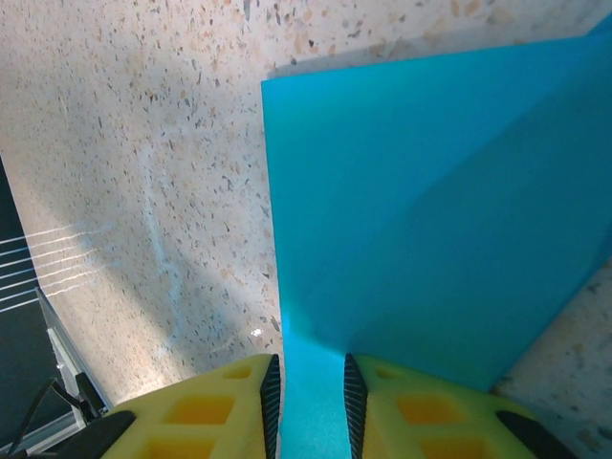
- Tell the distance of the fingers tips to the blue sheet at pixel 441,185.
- It measures 5.7 cm.
